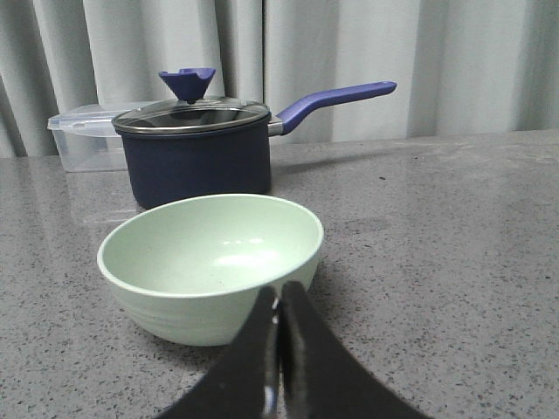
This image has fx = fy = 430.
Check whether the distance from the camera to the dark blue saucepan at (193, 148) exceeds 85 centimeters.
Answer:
no
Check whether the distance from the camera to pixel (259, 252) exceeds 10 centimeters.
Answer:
yes
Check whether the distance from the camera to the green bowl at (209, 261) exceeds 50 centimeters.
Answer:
no
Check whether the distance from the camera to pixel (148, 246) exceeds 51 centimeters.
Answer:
no
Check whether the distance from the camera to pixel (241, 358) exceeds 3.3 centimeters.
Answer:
yes
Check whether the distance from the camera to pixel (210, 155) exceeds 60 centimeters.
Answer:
no
